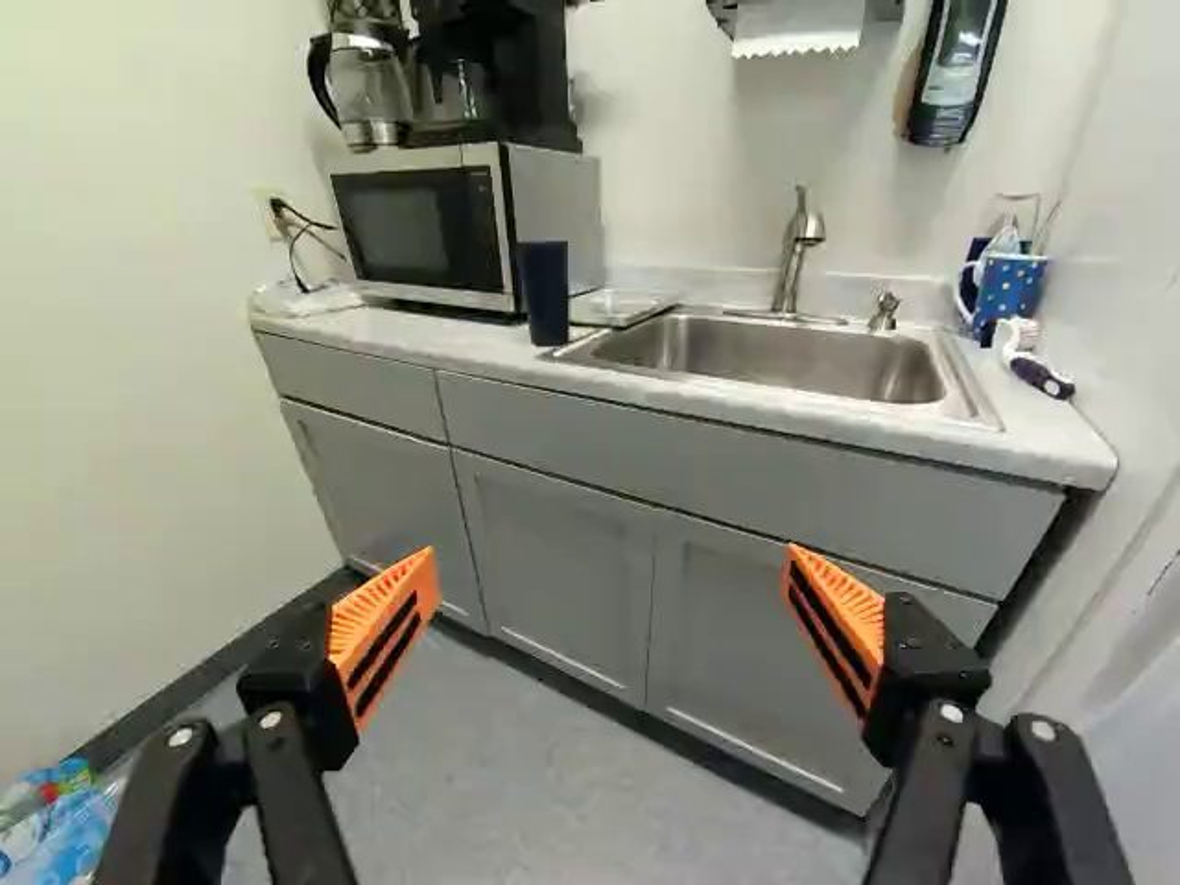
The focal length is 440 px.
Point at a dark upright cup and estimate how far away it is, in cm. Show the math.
Position in the image: (542, 294)
Opposite edges: (541, 240), (547, 345)
Span in pixels = sqrt((547 - 541)**2 + (345 - 240)**2) = 105 px
True span ~ 15.7 cm
Distance = focal length * true span / span in pixels = 440 * 15.7 / 105 = 65.8 cm
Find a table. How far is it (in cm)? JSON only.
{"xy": [421, 336], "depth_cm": 81.6}
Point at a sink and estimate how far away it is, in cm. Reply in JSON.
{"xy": [793, 360], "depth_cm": 87.5}
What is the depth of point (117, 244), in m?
0.750
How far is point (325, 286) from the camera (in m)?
1.004
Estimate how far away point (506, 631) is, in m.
0.994
